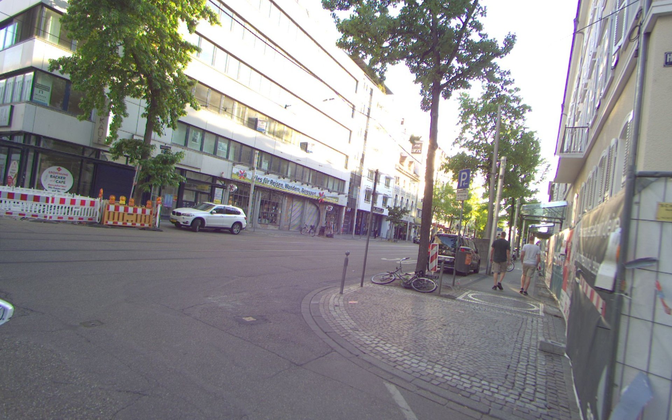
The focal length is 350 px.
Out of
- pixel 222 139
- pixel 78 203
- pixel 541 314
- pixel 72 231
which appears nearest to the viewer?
pixel 541 314

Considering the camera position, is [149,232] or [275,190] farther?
[275,190]

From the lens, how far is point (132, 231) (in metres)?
15.1

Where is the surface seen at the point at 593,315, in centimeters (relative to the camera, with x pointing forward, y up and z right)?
(295, -79, 219)

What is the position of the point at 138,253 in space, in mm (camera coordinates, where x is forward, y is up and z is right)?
(9463, -890, -5445)

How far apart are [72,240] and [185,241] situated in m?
3.99

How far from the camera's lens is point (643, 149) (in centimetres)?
501

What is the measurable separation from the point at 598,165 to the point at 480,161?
17363 mm

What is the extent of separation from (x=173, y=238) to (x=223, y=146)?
14.5 metres

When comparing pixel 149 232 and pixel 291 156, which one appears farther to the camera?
pixel 291 156

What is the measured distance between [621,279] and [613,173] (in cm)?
650

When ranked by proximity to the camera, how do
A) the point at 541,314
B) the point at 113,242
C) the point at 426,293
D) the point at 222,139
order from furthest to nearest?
the point at 222,139 > the point at 113,242 > the point at 426,293 > the point at 541,314

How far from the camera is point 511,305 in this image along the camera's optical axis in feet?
28.2

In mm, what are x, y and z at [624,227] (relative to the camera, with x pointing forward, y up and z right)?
(2128, -48, 1770)

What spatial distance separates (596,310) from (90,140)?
23115 millimetres

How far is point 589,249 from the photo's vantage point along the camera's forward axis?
3.50 metres

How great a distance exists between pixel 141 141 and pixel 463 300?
1693 centimetres

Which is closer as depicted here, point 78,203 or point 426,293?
point 426,293

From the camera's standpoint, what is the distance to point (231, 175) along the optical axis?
27753mm

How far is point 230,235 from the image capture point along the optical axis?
68.6ft

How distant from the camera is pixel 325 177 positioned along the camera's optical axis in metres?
41.1

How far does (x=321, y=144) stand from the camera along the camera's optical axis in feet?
126

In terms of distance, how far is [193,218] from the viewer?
19.5 meters
